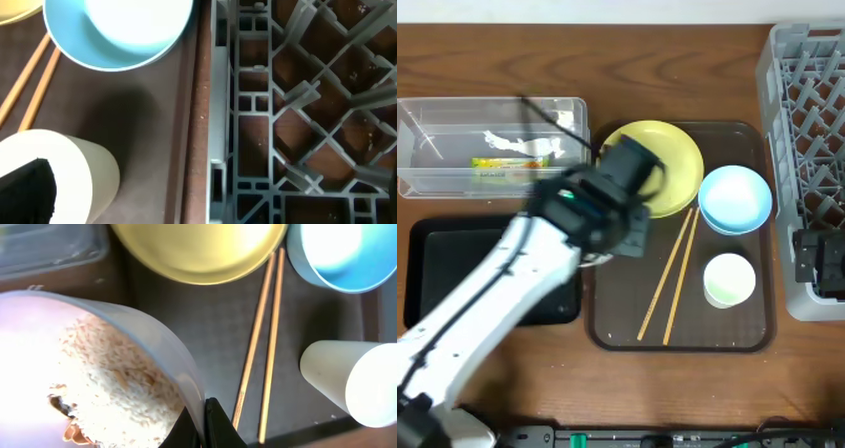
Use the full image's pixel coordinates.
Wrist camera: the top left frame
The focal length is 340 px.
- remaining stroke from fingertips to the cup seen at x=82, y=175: 8.2 cm
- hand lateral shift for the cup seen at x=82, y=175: left: 7.9 cm
